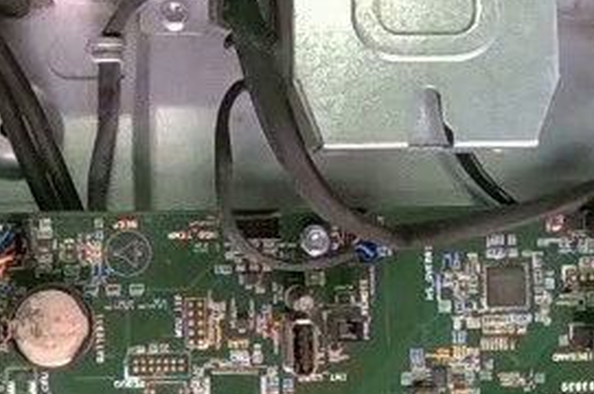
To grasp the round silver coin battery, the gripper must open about 22 millimetres.
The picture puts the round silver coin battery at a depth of 226 millimetres.
